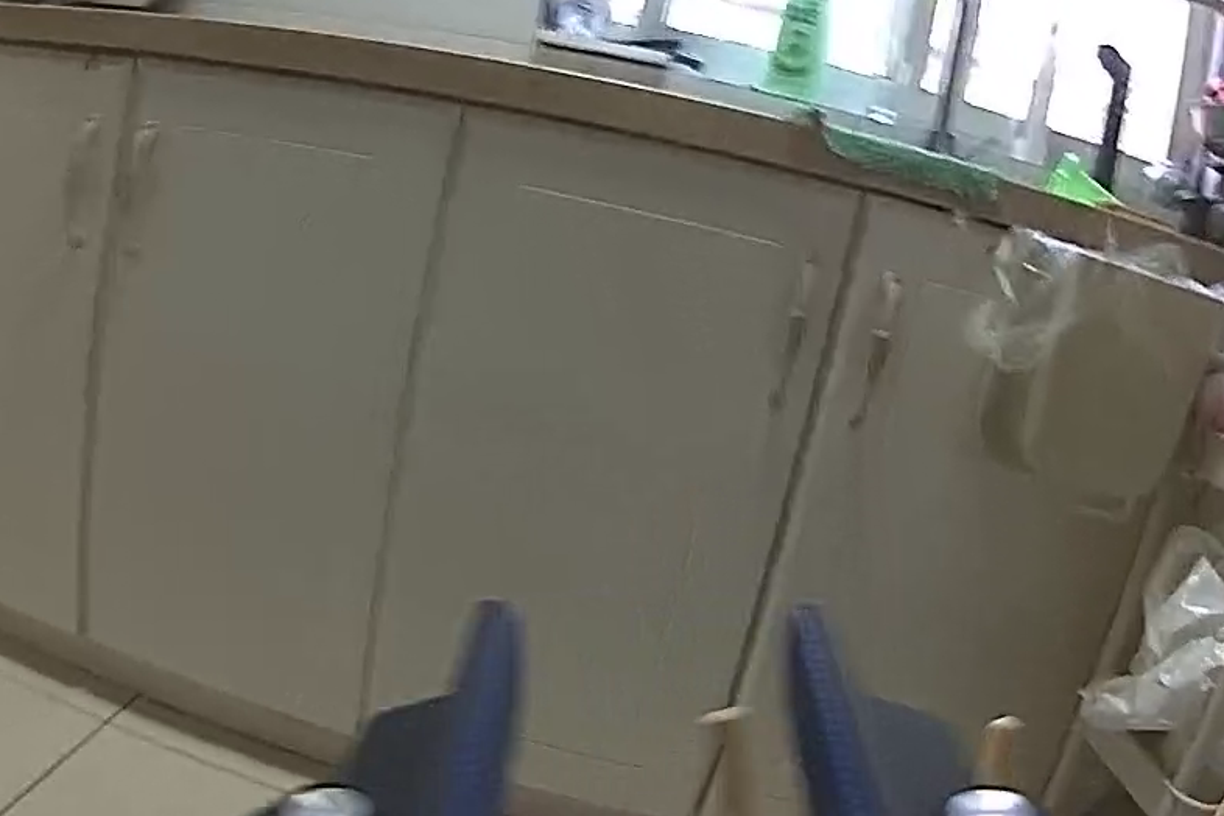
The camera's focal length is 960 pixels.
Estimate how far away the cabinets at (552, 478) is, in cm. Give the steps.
Physical size ~ 36.7 cm
Edges: (401, 445), (772, 528)
Size in the image = sqrt((772 - 401)**2 + (528 - 445)**2) = 380 px
Depth = focal length * physical size / size in the image = 960 * 36.7 / 380 = 92.7 cm
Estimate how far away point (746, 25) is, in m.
1.474
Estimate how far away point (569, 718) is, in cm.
95.8
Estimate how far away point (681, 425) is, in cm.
89.4
